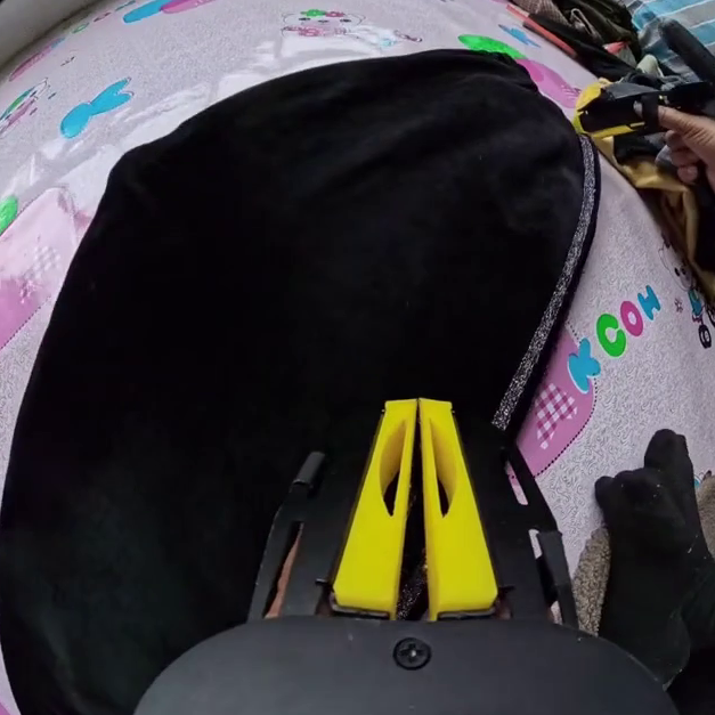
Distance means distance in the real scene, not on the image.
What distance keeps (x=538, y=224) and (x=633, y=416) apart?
0.619 ft

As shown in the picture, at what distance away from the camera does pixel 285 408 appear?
164 mm

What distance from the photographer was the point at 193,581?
0.13 metres

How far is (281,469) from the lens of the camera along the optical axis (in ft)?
0.51

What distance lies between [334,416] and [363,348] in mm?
40

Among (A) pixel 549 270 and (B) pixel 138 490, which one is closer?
(B) pixel 138 490

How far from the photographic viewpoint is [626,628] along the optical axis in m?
0.11

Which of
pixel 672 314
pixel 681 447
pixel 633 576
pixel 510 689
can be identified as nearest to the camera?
pixel 510 689

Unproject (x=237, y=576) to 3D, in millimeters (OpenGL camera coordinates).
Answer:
(-65, -107, -134)

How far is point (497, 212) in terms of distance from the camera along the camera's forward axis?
0.20 metres

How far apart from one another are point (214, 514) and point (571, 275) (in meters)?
0.27

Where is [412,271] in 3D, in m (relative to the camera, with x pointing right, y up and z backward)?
(0.031, 0.051, -0.186)

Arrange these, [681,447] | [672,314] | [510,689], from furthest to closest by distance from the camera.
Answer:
1. [672,314]
2. [681,447]
3. [510,689]

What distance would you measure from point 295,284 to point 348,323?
0.04m

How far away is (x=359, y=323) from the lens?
17.7 cm

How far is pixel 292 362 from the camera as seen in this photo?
0.552 feet

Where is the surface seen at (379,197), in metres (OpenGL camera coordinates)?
(0.011, 0.102, -0.194)

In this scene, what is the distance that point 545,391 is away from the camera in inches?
8.09

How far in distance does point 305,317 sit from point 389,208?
0.09 metres

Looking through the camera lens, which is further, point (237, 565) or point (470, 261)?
point (470, 261)

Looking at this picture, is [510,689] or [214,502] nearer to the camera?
[510,689]

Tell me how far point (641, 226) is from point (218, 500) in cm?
51.7

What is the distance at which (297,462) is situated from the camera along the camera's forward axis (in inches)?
6.25
